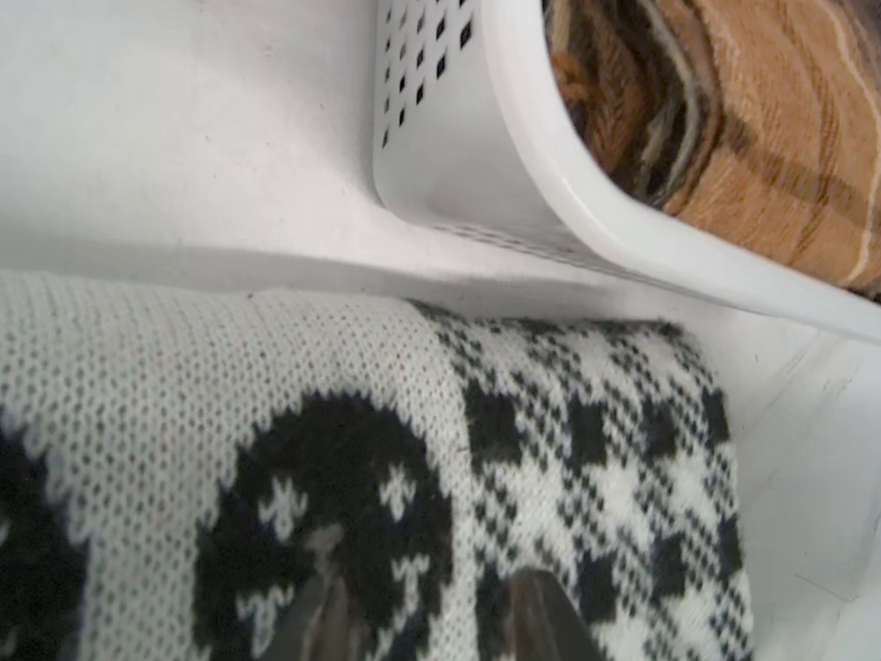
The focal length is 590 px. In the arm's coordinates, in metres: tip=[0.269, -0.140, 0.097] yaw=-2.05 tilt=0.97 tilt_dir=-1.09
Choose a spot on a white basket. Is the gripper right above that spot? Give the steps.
White basket: at (483, 165)
Spot straight below the gripper: (254, 545)
Gap right in the picture ≈ 0.033 m
Gap up in the picture ≈ 0.081 m
Picture right, in the arm's axes = (cos(yaw), sin(yaw)) = (cos(-2.05), sin(-2.05)) = (-0.461, -0.887)
Picture up, in the arm's axes = (-sin(yaw), cos(yaw)) = (0.887, -0.461)
Move = gap right × picture right + gap up × picture up = 0.033 × (-0.461, -0.887) + 0.081 × (0.887, -0.461) = (0.057, -0.067) m
Target = tip + move = (0.269, -0.140) + (0.057, -0.067) = (0.326, -0.207) m
Length of the move = √(0.057² + (-0.067)²) = 0.088 m
Lined up (within 0.02 m)? 0.088 ≥ 0.02, so no
